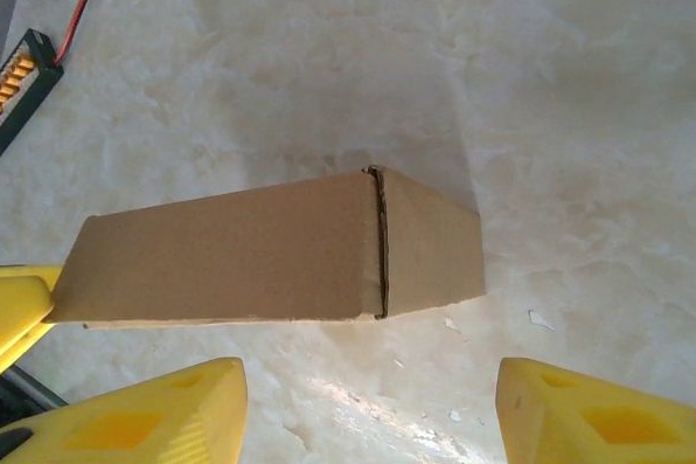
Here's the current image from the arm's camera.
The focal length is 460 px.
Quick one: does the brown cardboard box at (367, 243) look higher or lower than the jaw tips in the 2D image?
higher

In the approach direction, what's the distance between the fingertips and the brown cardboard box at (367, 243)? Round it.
about 6 cm

